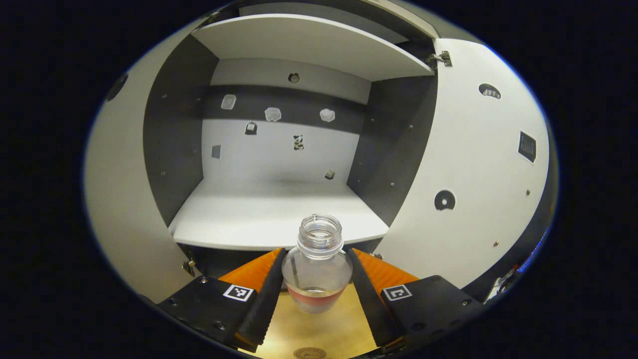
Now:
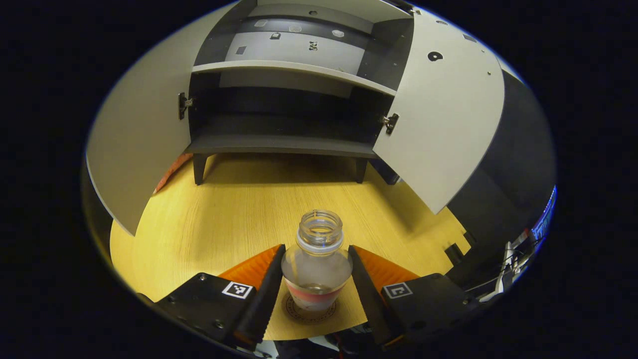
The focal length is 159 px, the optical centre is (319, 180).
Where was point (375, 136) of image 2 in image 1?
hidden
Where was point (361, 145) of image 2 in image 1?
hidden
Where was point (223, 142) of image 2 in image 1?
hidden
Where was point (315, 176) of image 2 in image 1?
hidden
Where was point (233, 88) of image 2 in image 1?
hidden
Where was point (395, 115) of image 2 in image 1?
[379, 256]
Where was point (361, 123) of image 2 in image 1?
hidden
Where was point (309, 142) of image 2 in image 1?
hidden
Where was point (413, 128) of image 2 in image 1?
hidden
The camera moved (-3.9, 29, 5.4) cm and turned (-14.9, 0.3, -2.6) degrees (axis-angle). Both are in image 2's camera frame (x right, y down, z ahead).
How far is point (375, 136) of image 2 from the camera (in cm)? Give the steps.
In image 1: hidden, so can't triangulate
Depth ≈ 39.5 cm
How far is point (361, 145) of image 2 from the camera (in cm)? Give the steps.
In image 1: hidden, so can't triangulate
Depth ≈ 40.1 cm
